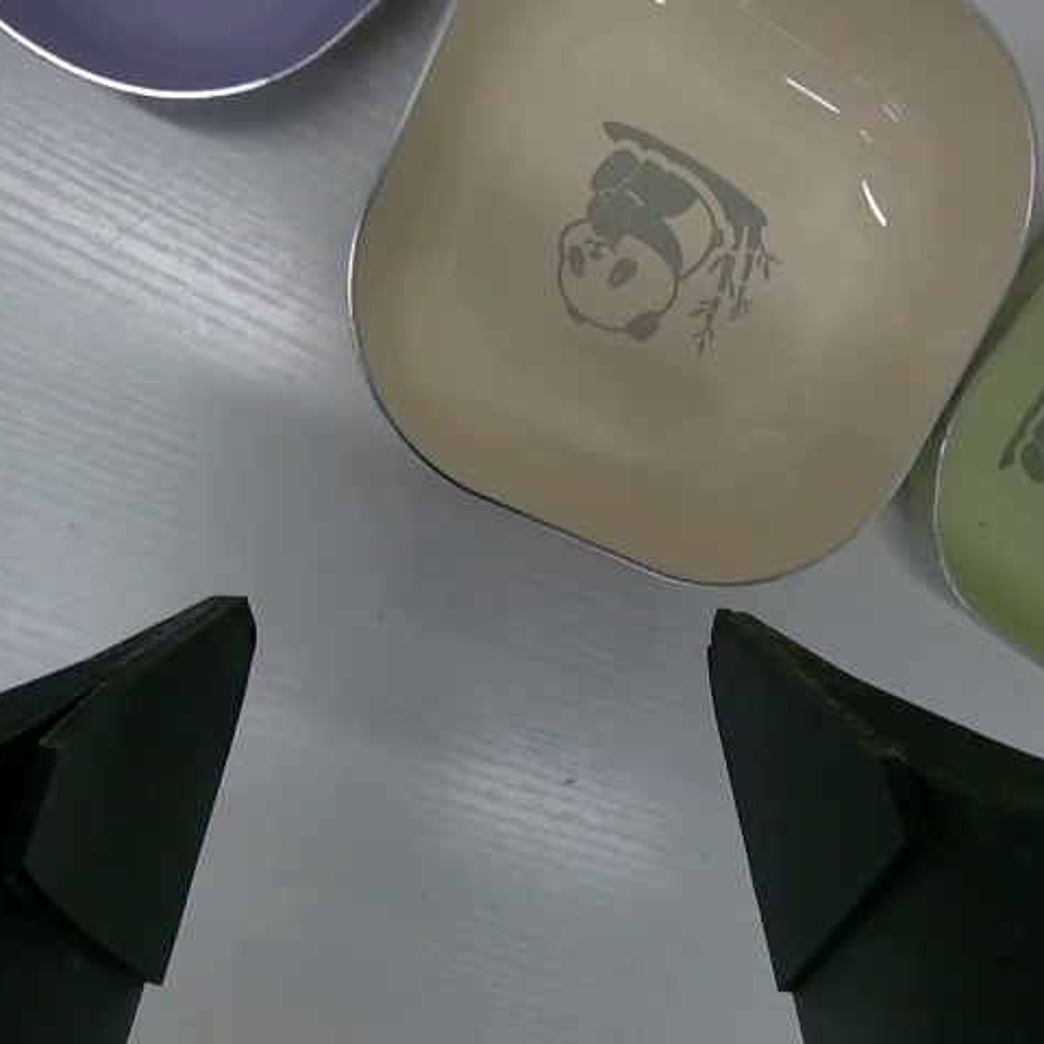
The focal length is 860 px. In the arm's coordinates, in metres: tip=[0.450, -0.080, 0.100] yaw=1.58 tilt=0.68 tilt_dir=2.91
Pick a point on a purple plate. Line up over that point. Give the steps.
Purple plate: pixel (164, 48)
Spot straight below the gripper: (429, 524)
Error right in the image: about -0.057 m
Error up in the image: about 0.109 m
Image right, in the arm's axes = (cos(yaw), sin(yaw)) = (cos(1.58), sin(1.58)) = (-0.009, 1.000)
Image up, in the arm's axes = (-sin(yaw), cos(yaw)) = (-1.000, -0.009)
Move = error right * image right + error up * image up = -0.057 * (-0.009, 1.000) + 0.109 * (-1.000, -0.009) = (-0.108, -0.058) m
New position = tip + move = (0.450, -0.080) + (-0.108, -0.058) = (0.342, -0.138) m
Length of the move = sqrt((-0.108)^2 + (-0.058)^2) = 0.123 m
Lined up before moving (within 0.02 m)? 0.123 >= 0.02, so no
